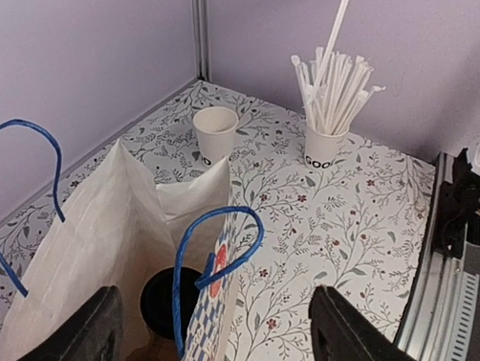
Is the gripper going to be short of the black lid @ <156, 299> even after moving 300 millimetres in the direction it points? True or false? false
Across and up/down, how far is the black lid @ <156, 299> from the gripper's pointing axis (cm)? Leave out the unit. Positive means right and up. [-6.9, -22.1]
